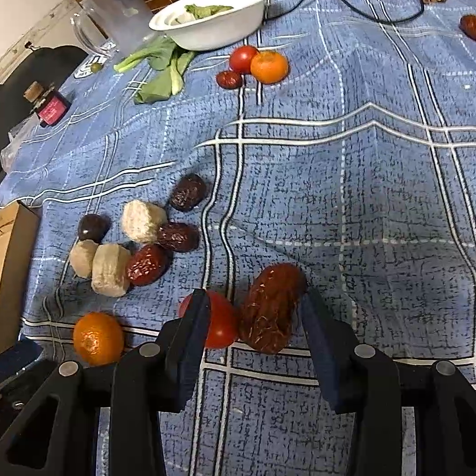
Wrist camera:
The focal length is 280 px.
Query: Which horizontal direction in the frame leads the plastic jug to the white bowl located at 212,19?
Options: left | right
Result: right
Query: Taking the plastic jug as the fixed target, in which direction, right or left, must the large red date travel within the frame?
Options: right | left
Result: left
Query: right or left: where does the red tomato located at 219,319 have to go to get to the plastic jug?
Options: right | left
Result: left
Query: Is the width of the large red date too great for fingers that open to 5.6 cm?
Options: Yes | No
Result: No
